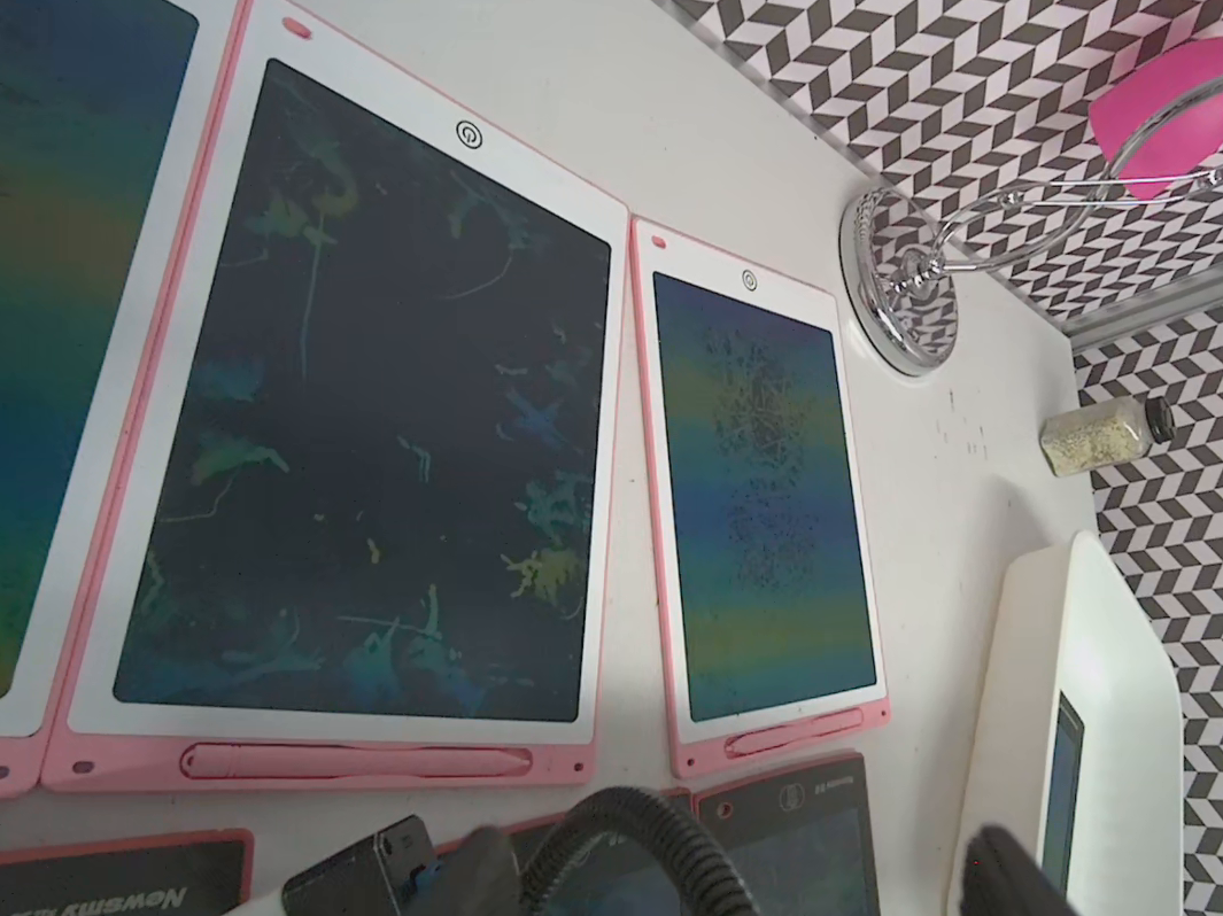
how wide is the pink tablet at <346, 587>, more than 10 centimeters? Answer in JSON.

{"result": true}

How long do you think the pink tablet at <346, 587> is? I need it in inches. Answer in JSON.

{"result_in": 11}

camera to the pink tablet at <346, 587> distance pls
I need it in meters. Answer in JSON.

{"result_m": 0.29}

